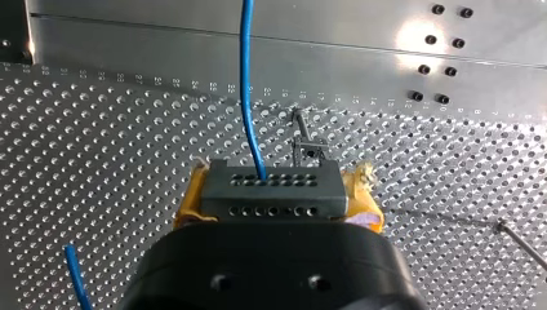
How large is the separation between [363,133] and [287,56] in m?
0.13

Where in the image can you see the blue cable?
(244, 83)

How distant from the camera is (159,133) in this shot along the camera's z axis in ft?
1.46

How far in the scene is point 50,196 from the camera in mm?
474

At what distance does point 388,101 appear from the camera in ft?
1.43

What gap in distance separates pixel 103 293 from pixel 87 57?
31.5cm

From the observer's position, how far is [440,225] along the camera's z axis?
19.56 inches

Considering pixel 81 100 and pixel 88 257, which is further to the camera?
pixel 88 257

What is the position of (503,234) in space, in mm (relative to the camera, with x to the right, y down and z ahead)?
(300, 97, 503)

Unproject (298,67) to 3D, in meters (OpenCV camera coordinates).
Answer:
(0.029, -0.100, 0.420)

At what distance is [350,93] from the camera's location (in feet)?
1.42

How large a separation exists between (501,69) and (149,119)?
393 mm

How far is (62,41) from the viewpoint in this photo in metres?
0.41

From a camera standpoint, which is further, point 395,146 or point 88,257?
point 88,257

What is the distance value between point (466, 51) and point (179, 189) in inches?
14.15

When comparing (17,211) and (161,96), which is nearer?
(161,96)

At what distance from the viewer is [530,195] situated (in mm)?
482

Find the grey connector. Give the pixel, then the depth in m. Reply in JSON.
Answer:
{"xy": [258, 193], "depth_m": 0.115}

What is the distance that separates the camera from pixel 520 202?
48.6cm
